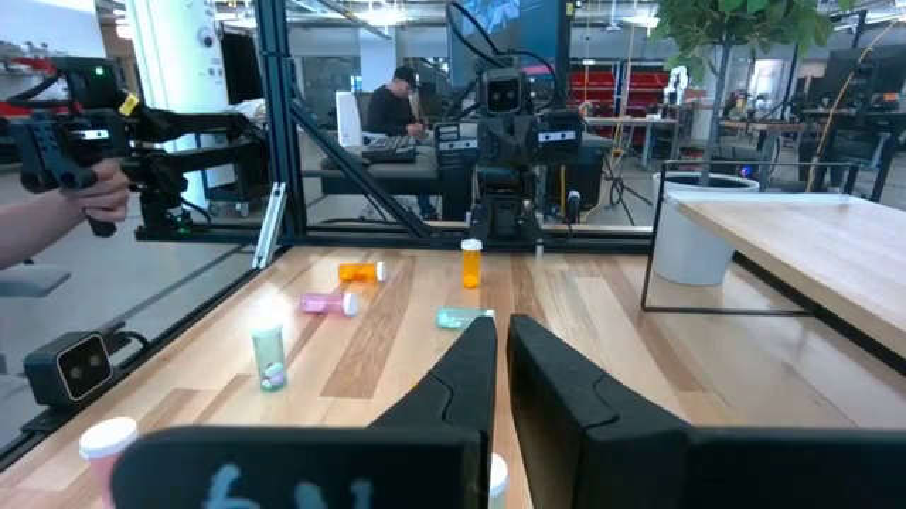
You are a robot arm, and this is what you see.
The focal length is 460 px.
If the white cap seen at column 108, row 437 and the pink bottle seen at column 319, row 303 swapped places, which one would move rightward in the picture, the pink bottle seen at column 319, row 303 or the white cap seen at column 108, row 437?
a. the pink bottle b. the white cap
b
With the photo rotated by two full turns, is the pink bottle seen at column 319, row 303 to the left or right of the white cap seen at column 108, row 437?
a. left b. right
b
If the items were listed from top to bottom as they appear in the image, would the pink bottle seen at column 319, row 303 come before the white cap seen at column 108, row 437?
a. no b. yes
b
